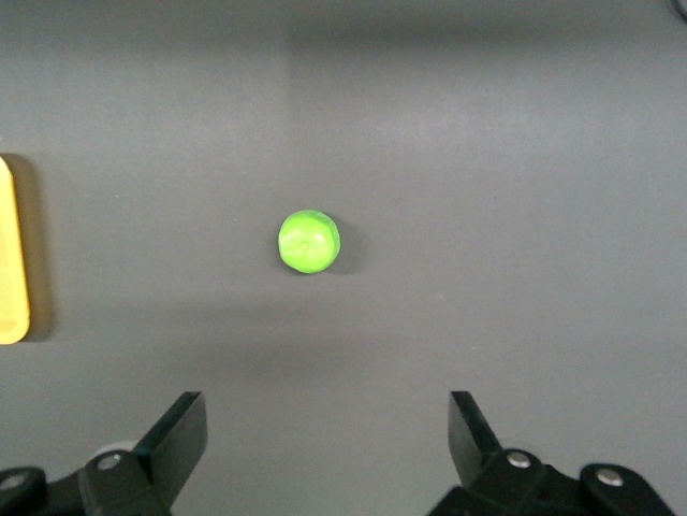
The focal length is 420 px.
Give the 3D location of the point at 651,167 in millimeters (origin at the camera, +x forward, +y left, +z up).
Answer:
(512, -380, 115)

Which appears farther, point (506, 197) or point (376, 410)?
point (376, 410)

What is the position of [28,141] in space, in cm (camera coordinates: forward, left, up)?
(54.5, 42.1, 15.7)

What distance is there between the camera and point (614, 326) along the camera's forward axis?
1.799 feet

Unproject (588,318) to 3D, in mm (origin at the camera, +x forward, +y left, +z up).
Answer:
(548, -322, -78)

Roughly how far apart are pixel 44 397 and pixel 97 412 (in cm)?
8.1

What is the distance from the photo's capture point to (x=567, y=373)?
1.846 feet

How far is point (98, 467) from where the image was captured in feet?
0.343

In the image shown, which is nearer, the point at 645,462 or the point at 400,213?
the point at 400,213

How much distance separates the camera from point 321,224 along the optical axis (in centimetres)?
48.7

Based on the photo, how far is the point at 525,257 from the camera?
0.539 metres

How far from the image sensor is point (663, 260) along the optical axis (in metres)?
0.530

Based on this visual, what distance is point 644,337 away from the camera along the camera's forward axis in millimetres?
549

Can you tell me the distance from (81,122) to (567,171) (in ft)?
2.059

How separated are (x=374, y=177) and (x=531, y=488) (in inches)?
18.28

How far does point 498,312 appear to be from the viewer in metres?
0.553

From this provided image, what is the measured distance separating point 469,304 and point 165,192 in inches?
16.90

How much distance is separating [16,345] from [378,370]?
523 millimetres

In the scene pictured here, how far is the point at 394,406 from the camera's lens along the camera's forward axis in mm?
584

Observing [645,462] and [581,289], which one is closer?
[581,289]

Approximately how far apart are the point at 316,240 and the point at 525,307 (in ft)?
0.967
